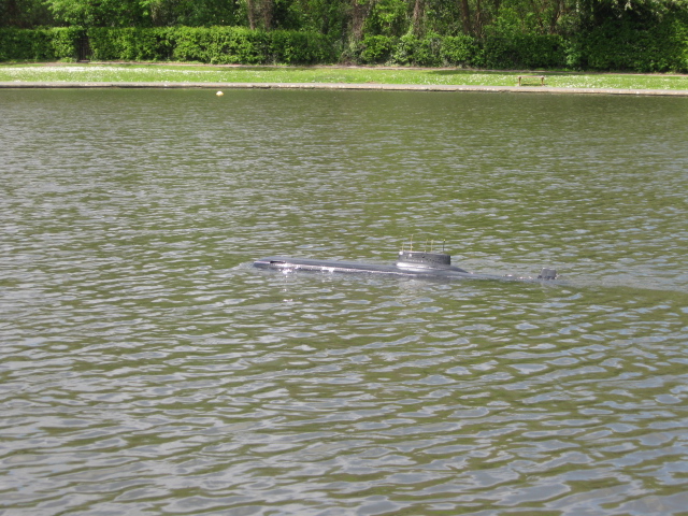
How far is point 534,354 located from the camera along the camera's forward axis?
455 inches

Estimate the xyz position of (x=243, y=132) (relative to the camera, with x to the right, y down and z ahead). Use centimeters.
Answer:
(-374, -466, 3316)

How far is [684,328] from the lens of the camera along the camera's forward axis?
1255 cm

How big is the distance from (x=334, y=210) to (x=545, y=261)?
603 cm

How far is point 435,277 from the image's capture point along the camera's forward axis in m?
15.0

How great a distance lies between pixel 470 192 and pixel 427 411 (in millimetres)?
12940

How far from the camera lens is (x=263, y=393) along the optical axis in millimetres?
10305

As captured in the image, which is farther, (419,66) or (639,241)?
(419,66)

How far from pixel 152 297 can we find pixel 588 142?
20.8 m

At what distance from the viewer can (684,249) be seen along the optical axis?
1652 centimetres

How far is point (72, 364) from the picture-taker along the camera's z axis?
11.2m

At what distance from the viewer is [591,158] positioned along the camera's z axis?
89.9 ft

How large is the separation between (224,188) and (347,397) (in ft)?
43.6

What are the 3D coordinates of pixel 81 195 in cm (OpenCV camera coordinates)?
(-641, -153, 2173)

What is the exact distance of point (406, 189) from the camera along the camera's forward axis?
74.2 ft

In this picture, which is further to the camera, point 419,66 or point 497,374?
point 419,66

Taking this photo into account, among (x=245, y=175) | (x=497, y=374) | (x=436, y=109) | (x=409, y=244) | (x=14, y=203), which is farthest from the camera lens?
(x=436, y=109)

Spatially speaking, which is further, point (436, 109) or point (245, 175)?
point (436, 109)

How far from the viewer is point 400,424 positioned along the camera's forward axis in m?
9.52

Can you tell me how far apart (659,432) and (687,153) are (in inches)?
822

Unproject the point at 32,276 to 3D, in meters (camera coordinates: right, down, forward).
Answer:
(-5.23, 0.32, 15.00)

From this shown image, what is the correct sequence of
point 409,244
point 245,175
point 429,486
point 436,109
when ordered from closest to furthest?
point 429,486 → point 409,244 → point 245,175 → point 436,109

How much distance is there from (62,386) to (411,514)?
4.88 m
